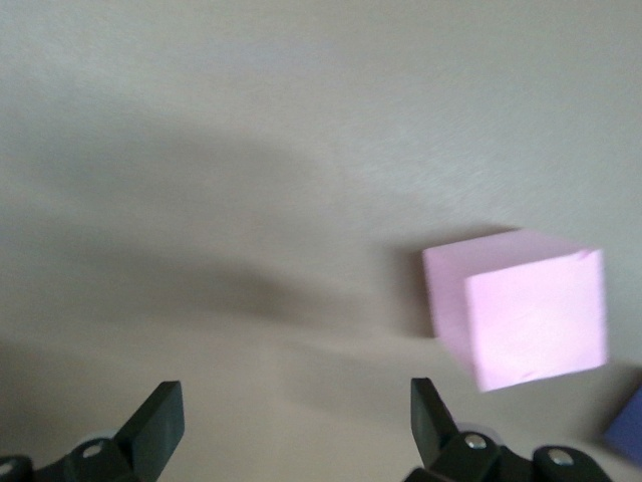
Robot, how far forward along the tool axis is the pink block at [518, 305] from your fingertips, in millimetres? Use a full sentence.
The forward distance from the fingertips along the gripper's axis to the pink block at [518, 305] is 19 mm.
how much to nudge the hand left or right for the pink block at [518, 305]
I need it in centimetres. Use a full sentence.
The side-to-side move that centers the gripper on the pink block at [518, 305] is 10.2 cm right.
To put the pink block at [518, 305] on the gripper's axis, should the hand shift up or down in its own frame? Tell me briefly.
It's up in the gripper's frame.
